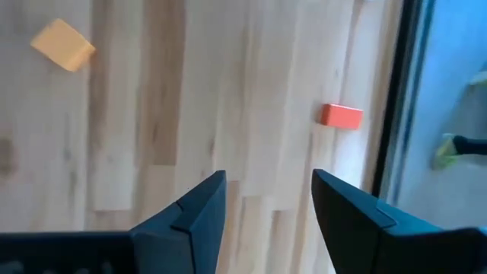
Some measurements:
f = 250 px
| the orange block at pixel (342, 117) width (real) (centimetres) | 3.0 |
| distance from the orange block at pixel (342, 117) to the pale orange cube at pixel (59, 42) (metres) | 0.329 |
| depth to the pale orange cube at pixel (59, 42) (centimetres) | 20.1 |
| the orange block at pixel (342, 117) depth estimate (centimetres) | 35.0 |
